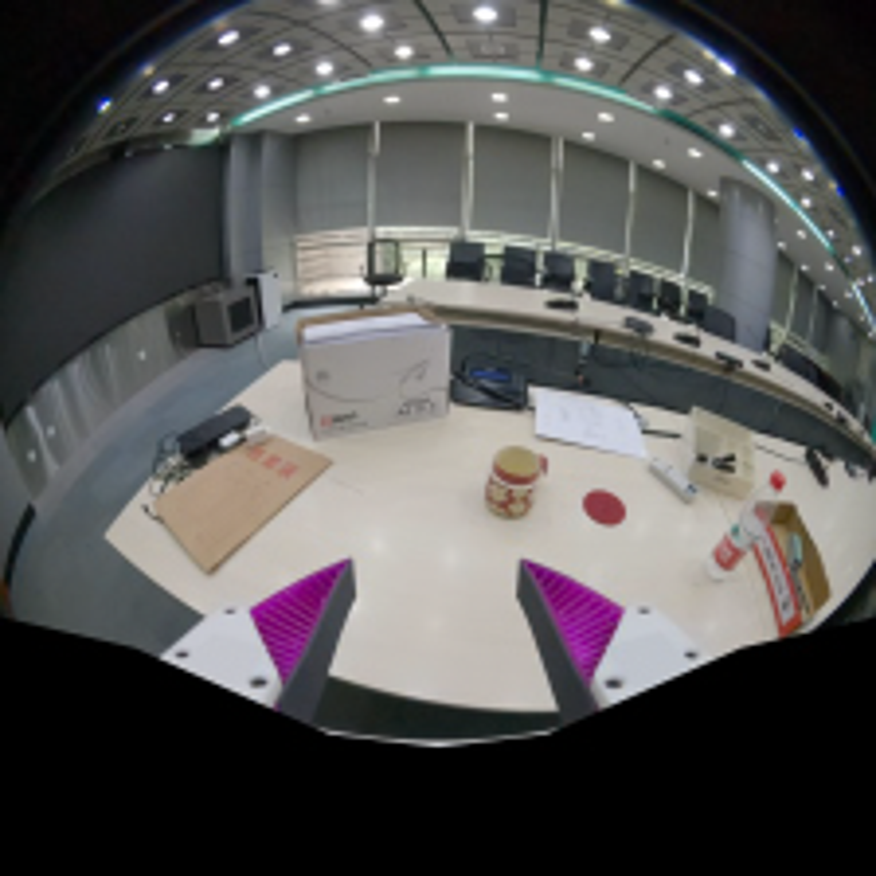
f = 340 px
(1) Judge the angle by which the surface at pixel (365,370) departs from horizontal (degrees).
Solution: 89 degrees
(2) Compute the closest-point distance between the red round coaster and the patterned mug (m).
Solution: 0.09 metres
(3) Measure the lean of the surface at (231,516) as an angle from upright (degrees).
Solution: 89 degrees
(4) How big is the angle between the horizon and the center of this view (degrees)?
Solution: 35 degrees
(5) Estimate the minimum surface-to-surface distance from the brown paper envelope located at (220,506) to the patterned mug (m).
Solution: 0.30 metres
